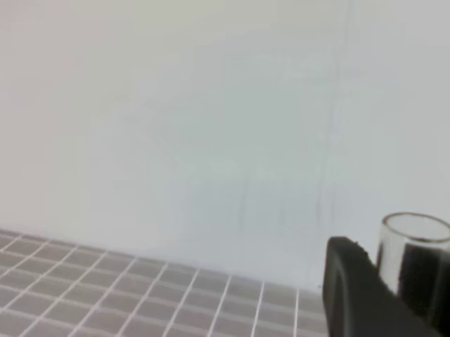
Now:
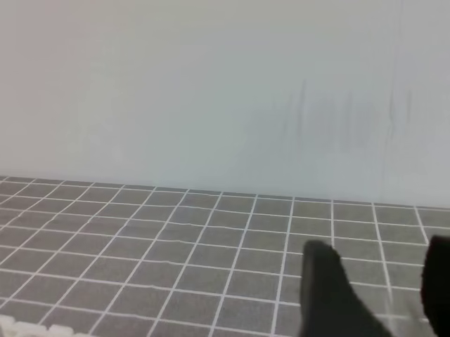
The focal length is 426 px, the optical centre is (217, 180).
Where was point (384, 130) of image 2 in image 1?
[311, 228]
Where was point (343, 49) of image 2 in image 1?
[280, 157]
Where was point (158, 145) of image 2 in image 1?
[114, 214]
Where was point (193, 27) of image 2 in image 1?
[157, 120]
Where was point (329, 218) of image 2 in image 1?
[256, 301]
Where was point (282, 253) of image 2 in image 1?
[207, 333]
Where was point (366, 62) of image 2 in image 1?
[298, 170]
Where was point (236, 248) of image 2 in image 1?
[166, 325]
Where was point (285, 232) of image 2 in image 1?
[215, 312]
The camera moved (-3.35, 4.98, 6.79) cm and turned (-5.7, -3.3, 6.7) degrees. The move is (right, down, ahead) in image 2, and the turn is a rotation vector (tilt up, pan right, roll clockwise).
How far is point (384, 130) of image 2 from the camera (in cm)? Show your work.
In image 1: (311, 228)
Lens distortion: small
Corrected for the turn = (311, 228) rotated by (5.7, 3.3, -6.7) degrees = (339, 173)
Parallax in x = 339 - 384 = -45 px
Pixels from centre = 339 - 217 = 122 px
Depth = (focal length * move right - pixels from centre * move ahead) / parallax = (426 * (-3.35) - 122 * 6.79) / (-45) = (-1427.1 - 828.38) / (-45) = -2255.48 / (-45) = 50.1 cm
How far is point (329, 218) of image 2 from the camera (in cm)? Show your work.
In image 1: (256, 301)
Lens distortion: small
Corrected for the turn = (256, 301) rotated by (5.7, 3.3, -6.7) degrees = (291, 250)
Parallax in x = 291 - 329 = -38 px
Pixels from centre = 291 - 217 = 74 px
Depth = (focal length * move right - pixels from centre * move ahead) / parallax = (426 * (-3.35) - 74 * 6.79) / (-38) = (-1427.1 - 502.46) / (-38) = -1929.56 / (-38) = 50.8 cm
